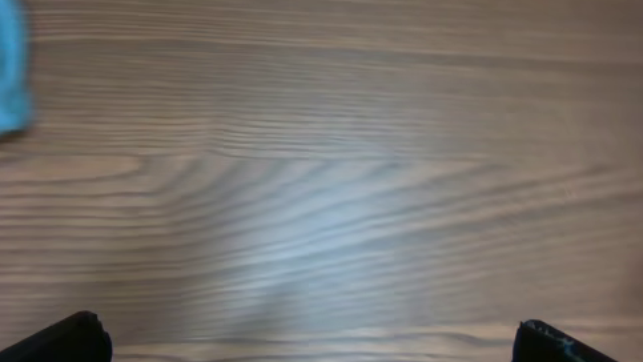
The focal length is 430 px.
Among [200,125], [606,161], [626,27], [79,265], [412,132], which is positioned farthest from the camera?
[626,27]

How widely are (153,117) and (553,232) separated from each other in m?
0.315

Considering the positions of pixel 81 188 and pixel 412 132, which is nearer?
pixel 81 188

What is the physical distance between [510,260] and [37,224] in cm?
33.4

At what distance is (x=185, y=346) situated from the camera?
0.275m

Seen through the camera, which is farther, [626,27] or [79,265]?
[626,27]

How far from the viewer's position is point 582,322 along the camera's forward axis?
33.0 cm

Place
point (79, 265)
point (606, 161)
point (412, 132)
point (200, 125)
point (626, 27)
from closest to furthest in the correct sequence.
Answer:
point (79, 265) → point (200, 125) → point (412, 132) → point (606, 161) → point (626, 27)

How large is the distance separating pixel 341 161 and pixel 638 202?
0.834 feet

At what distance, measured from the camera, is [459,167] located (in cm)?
33.9

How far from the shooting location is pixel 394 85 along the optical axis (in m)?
0.344

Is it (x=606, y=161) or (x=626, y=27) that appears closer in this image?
(x=606, y=161)

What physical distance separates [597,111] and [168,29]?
359 millimetres

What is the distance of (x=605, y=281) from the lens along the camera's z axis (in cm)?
34.1

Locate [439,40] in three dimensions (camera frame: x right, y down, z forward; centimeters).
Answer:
(9.8, -11.6, 36.1)

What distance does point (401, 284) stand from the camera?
0.310 metres

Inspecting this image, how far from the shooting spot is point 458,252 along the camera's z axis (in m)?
0.324

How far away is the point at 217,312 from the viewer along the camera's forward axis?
28.3 cm

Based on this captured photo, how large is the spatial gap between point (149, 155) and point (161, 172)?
1.5cm

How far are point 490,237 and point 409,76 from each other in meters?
0.140

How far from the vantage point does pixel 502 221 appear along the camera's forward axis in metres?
0.336

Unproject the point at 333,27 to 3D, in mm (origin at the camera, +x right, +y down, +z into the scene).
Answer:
(9, -122, 345)

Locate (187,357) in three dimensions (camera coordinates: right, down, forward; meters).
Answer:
(-0.086, 0.113, 0.273)
